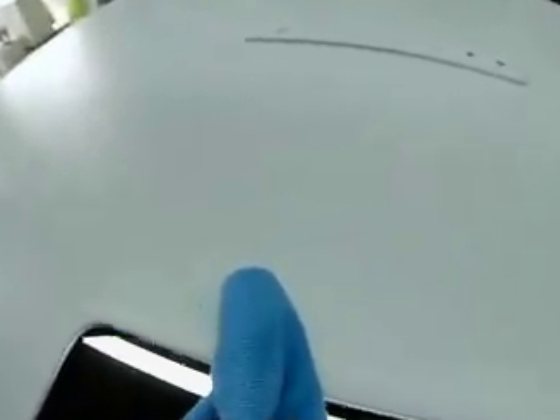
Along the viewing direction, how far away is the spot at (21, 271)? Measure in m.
0.186
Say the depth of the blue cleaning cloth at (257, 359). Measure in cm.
11.3
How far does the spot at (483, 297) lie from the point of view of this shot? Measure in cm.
15.3
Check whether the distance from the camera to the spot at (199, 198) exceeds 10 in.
No.
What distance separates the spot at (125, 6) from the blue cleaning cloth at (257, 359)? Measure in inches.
29.4
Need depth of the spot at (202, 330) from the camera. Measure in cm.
15.4
